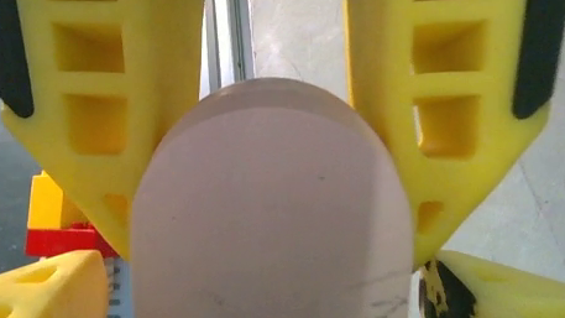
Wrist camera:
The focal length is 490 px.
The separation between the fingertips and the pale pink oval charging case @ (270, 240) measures 0.032 m.
